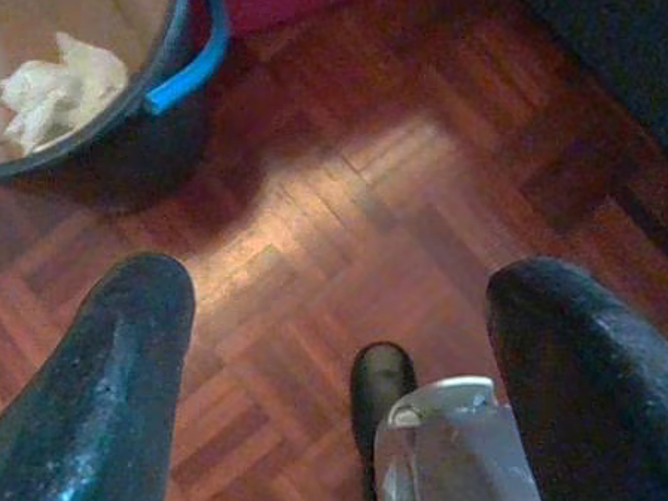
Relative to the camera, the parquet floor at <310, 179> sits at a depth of 67cm.
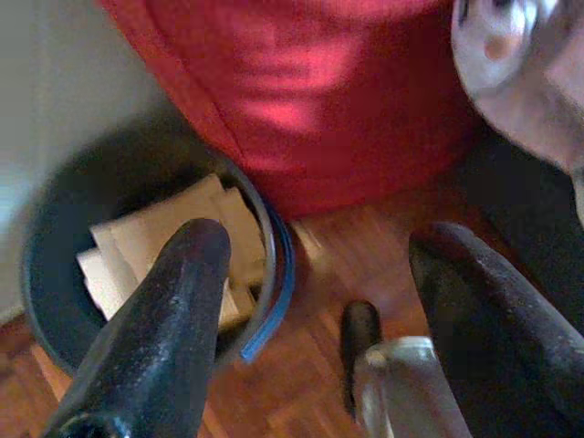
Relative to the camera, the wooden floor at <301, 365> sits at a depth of 63cm.
